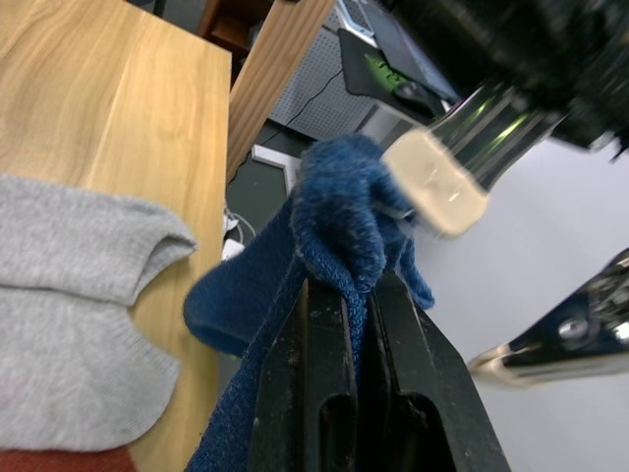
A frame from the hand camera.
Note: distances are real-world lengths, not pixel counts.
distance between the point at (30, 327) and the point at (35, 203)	3.1 inches
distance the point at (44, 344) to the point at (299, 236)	7.2 inches
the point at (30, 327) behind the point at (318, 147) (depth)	4.2 inches
